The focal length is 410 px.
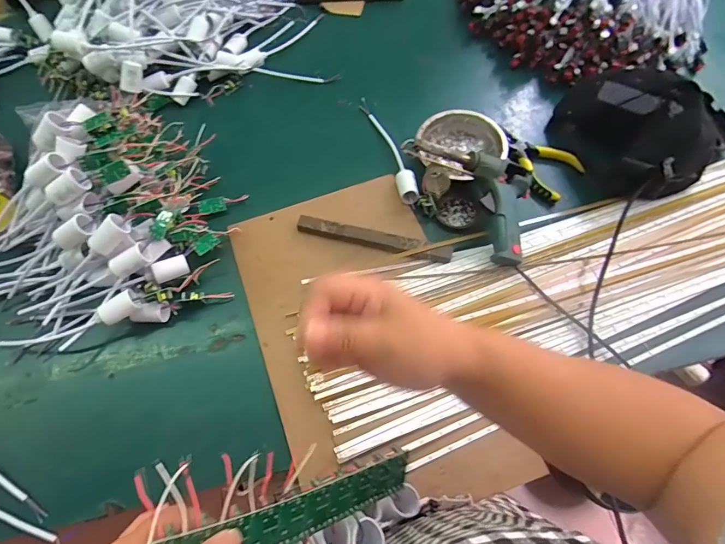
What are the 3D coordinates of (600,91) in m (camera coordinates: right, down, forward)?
(0.348, -0.267, 0.635)

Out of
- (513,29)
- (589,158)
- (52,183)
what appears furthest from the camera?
(513,29)

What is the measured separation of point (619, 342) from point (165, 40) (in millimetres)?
788

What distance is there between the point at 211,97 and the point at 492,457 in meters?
0.68

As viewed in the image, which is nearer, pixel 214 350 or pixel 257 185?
pixel 214 350

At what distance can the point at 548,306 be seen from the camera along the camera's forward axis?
1.760 feet

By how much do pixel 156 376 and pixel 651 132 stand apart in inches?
28.77

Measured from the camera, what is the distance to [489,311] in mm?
534

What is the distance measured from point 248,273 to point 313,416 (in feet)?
0.69

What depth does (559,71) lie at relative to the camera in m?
0.68

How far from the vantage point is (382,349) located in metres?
0.25

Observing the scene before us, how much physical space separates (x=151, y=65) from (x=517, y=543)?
2.568 feet

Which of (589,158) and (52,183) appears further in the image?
(589,158)

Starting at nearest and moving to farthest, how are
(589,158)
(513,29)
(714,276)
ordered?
1. (714,276)
2. (589,158)
3. (513,29)

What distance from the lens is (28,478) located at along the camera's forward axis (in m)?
0.44

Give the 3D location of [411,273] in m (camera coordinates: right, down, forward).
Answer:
(0.065, 0.003, 0.566)

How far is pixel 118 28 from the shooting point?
60.3 centimetres

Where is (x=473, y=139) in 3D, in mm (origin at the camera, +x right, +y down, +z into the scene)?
(167, -206, 646)

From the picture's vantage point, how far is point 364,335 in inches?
9.74

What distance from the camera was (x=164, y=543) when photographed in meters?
0.23

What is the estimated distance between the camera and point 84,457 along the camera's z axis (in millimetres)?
455

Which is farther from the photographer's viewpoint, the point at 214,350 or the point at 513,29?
the point at 513,29

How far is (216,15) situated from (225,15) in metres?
0.01
